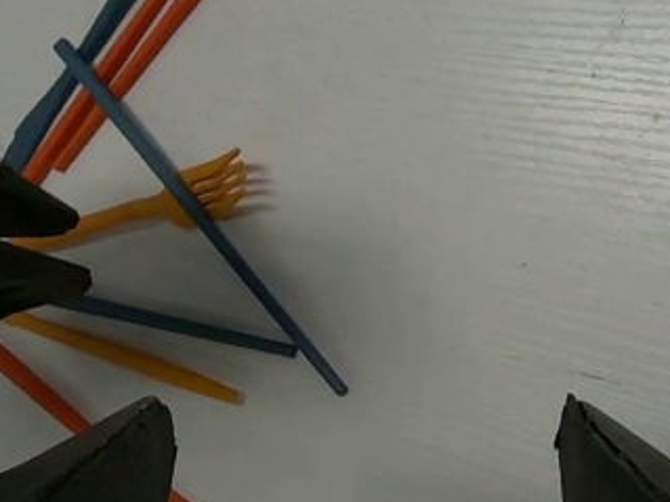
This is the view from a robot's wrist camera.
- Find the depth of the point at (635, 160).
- 246 mm
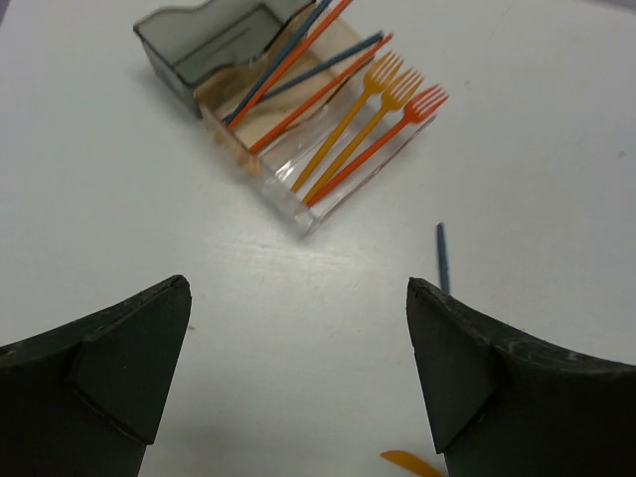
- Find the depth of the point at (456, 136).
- 438 mm
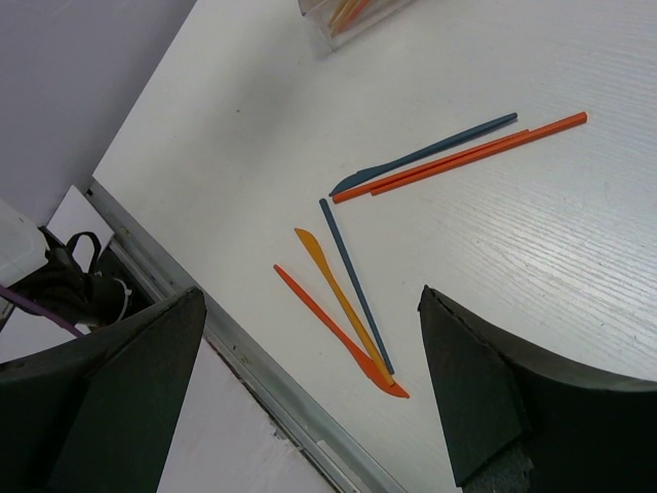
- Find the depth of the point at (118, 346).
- 90 mm
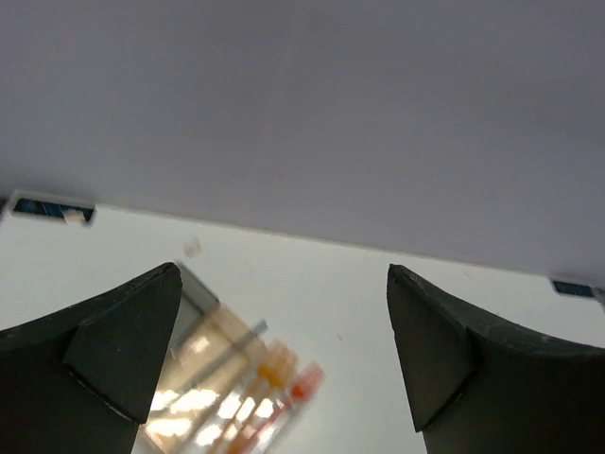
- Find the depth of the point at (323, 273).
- 615 mm
